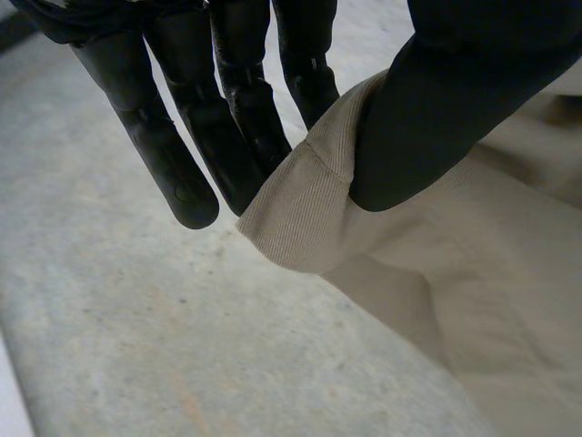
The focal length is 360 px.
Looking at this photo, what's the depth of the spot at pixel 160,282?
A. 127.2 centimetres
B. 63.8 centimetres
B. 63.8 centimetres

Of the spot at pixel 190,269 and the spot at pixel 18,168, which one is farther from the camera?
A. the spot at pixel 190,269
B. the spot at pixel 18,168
B. the spot at pixel 18,168

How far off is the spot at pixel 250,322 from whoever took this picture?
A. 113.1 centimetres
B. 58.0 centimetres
B. 58.0 centimetres

